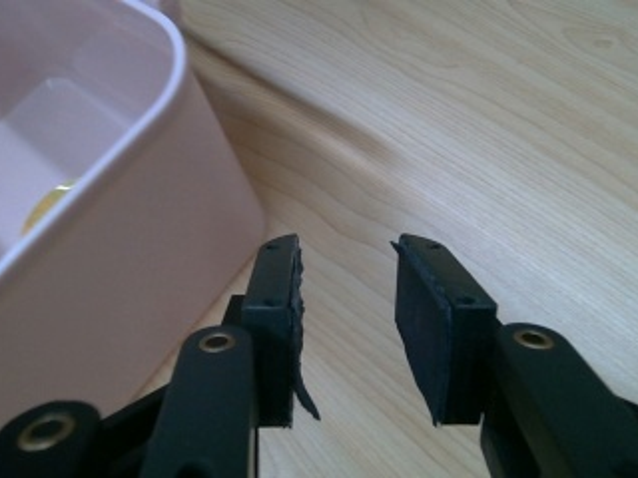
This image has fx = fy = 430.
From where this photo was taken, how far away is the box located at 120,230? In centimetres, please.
Depth: 13.4 centimetres.
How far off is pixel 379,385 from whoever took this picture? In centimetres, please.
20.2 centimetres, roughly.
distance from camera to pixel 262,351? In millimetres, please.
Its depth is about 75 millimetres.
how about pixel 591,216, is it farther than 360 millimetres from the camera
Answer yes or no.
no
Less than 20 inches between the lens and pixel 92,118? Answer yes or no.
yes
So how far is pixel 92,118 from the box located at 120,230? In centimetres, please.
Straight line: 17.9 centimetres.
